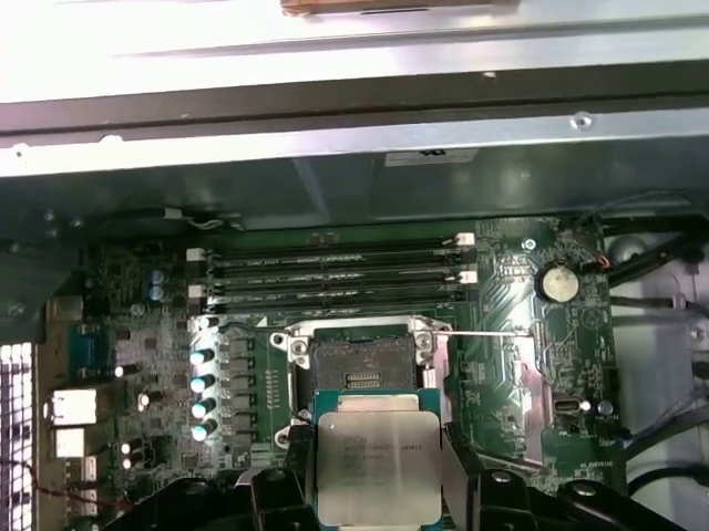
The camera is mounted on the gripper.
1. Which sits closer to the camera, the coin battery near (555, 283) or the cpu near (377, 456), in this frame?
the cpu
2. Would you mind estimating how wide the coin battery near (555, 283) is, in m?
0.024 metres
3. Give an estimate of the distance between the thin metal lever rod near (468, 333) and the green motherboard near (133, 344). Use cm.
19.2 centimetres
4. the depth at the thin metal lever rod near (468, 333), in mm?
247 millimetres
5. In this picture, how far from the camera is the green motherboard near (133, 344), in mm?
253 millimetres
